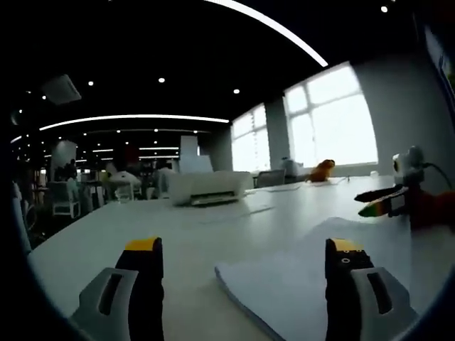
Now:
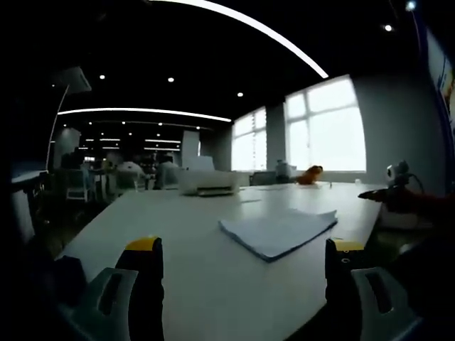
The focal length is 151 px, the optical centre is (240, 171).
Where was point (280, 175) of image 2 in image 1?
[287, 174]
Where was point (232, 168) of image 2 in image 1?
[234, 170]
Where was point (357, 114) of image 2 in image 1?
[362, 101]
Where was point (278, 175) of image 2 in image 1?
[286, 173]
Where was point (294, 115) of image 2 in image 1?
[295, 109]
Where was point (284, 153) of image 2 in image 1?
[287, 150]
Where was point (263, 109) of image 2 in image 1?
[262, 105]
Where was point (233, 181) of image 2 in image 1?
[237, 183]
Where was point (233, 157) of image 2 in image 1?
[234, 159]
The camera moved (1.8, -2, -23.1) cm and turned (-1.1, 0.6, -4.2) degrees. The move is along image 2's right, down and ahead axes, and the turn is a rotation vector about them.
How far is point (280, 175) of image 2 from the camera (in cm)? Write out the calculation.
Match in image 1: (287, 174)
Lens distortion: small
Without the rotation = (287, 174) rotated by (1.1, -0.6, 4.2) degrees = (285, 174)
Disparity in x = 285 - 280 = 5 px, too small to triangulate
Depth ≈ 265.8 cm
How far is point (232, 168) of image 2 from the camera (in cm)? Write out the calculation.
Match in image 1: (234, 170)
Lens distortion: small
Without the rotation = (234, 170) rotated by (1.1, -0.6, 4.2) degrees = (233, 167)
Disparity in x = 233 - 232 = 1 px, too small to triangulate
Depth ≈ 499.2 cm
